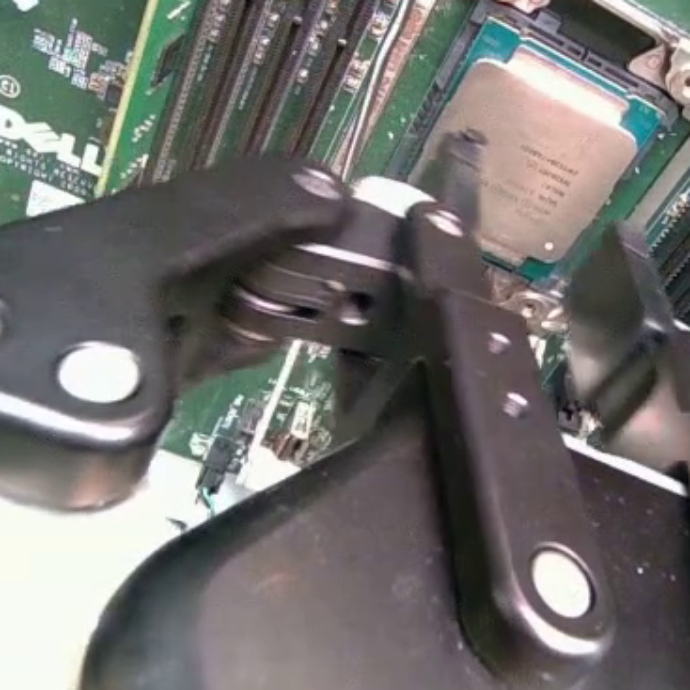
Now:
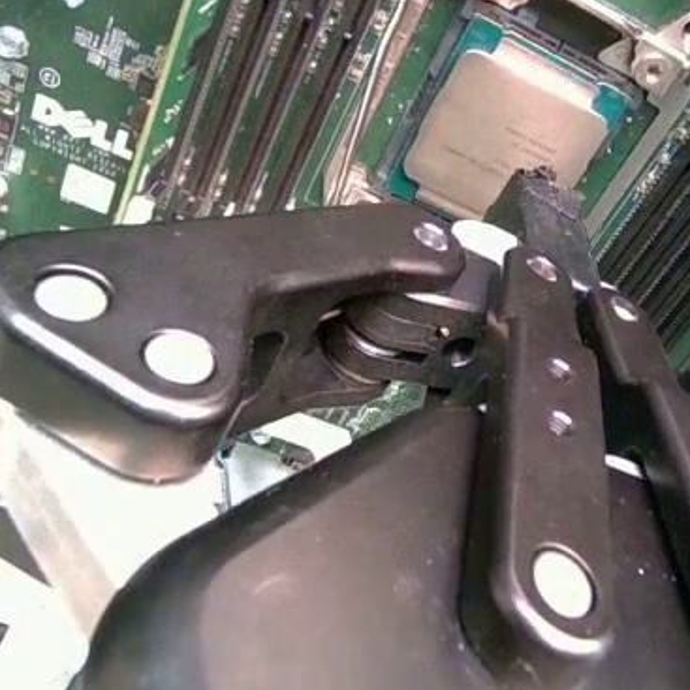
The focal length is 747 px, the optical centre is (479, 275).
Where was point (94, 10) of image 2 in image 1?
[55, 11]
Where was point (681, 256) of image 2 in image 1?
out of view
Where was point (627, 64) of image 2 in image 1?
[660, 76]
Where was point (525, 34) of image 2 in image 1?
[545, 41]
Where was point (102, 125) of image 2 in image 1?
[69, 138]
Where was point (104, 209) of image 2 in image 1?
hidden
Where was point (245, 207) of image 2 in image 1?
hidden
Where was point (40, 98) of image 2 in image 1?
out of view
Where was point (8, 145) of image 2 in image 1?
out of view
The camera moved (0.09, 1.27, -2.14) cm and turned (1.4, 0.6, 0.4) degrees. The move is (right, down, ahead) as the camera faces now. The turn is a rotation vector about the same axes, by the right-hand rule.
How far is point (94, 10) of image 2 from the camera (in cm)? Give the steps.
Same point in image 1: (55, 11)
Lens distortion: small
Corrected for the turn = (55, 11) rotated by (-1.4, -0.6, -0.4) degrees = (46, 33)
Parallax in x = 46 - 94 = -48 px
Pixels from centre = 46 - 479 = -433 px
Depth = (focal length * move right - pixels from centre * move ahead) / parallax = (747 * 0.09 - (-433) * (-2.14)) / (-48) = (67.23 - 926.62) / (-48) = -859.39 / (-48) = 17.9 cm
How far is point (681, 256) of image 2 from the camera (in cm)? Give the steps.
Same point in image 1: out of view, so can't triangulate
Depth: about 22.0 cm
